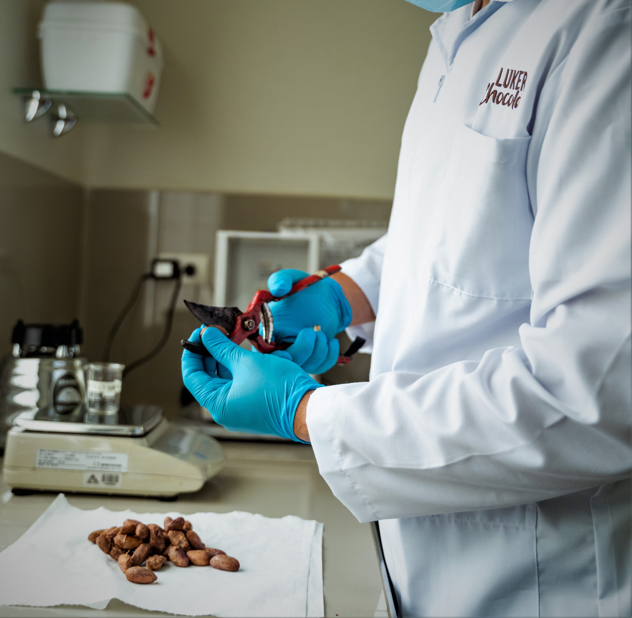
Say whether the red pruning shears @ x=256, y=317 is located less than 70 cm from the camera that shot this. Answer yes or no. No.
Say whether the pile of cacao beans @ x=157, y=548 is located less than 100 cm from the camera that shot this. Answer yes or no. Yes.
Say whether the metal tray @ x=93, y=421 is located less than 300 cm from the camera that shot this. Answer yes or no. Yes.
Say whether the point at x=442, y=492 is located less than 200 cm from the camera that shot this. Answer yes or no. Yes.
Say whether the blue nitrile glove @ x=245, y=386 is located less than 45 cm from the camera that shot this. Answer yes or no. No.
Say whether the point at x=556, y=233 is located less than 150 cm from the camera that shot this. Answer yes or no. Yes.
